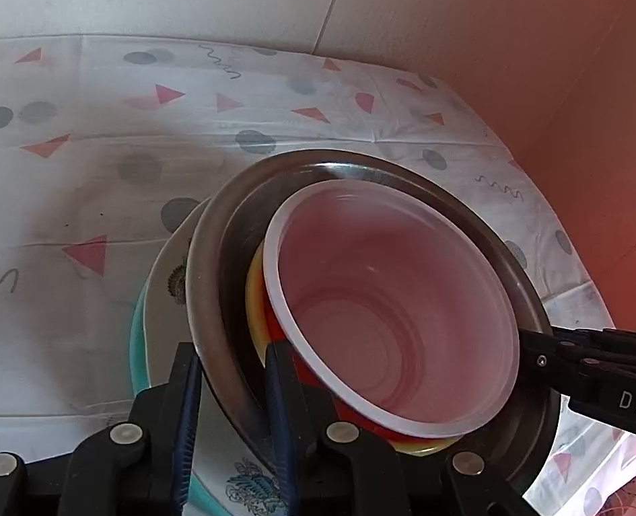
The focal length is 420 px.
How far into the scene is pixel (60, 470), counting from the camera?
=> around 6.2 centimetres
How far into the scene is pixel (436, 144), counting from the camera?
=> around 40.5 centimetres
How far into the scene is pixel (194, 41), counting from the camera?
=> around 37.3 centimetres
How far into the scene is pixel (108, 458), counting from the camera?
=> around 6.3 centimetres
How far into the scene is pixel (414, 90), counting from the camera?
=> around 47.3 centimetres
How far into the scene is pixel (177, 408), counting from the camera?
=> around 8.3 centimetres
